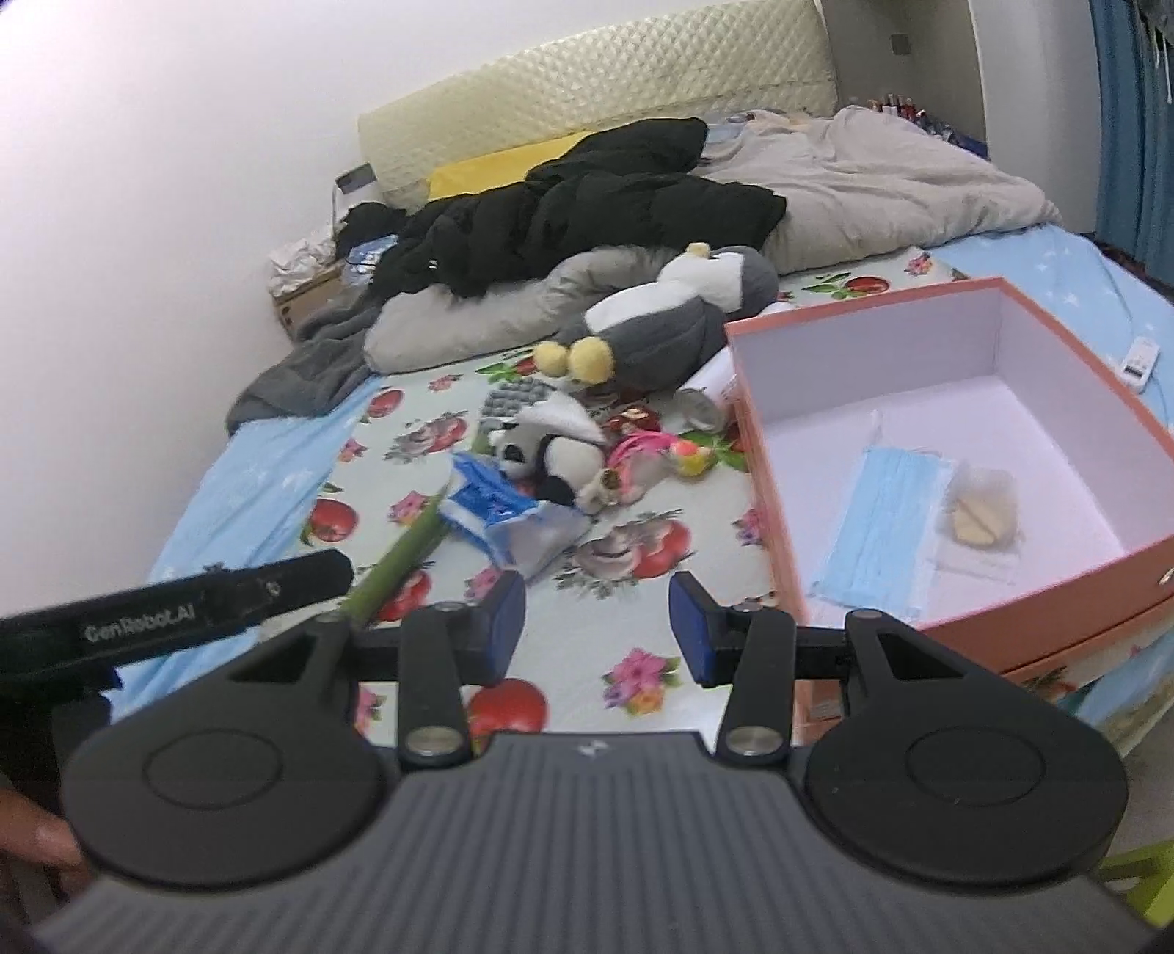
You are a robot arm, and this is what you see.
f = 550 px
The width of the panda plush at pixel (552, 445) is 11.9 centimeters.
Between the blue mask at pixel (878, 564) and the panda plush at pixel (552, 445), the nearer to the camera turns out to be the blue mask.
